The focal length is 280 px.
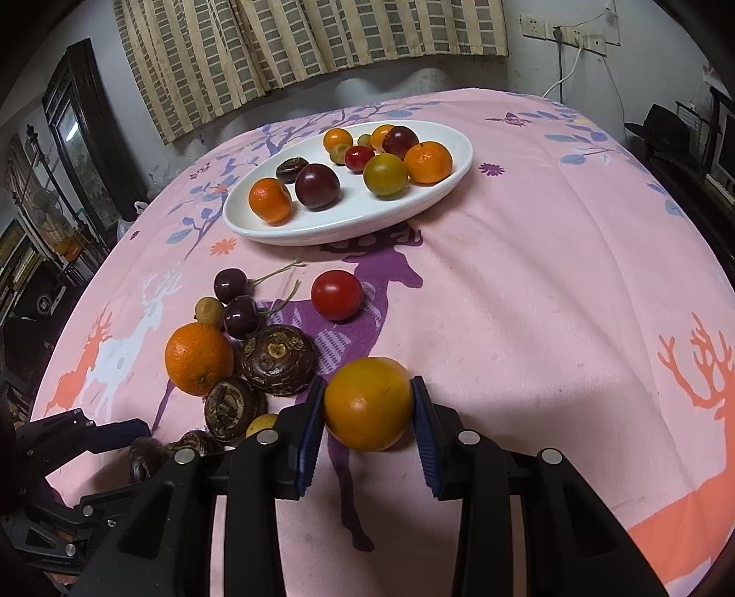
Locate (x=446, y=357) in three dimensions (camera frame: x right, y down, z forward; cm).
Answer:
(3.9, 2.3, 13.9)

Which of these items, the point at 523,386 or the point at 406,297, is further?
the point at 406,297

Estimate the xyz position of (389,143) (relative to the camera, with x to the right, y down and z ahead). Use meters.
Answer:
(0.021, -0.179, 0.261)

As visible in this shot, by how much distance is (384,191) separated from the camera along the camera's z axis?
220 millimetres

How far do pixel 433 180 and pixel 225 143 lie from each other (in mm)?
651

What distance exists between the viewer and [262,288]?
0.674 ft

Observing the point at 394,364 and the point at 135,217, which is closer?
the point at 394,364

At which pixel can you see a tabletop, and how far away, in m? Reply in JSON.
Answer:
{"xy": [528, 285], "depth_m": 0.137}

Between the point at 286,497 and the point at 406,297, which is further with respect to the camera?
the point at 406,297

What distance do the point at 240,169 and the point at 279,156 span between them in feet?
0.487

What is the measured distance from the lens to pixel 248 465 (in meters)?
0.063

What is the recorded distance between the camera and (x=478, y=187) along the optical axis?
224 mm

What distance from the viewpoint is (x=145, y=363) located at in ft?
0.624

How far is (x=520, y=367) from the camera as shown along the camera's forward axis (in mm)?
123

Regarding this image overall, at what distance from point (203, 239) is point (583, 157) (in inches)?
17.98

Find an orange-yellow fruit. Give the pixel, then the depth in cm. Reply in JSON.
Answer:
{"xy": [368, 404], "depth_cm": 9.7}

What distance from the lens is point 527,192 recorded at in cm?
20.5

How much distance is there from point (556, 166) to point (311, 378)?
1.003ft

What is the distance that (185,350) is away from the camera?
0.135 meters
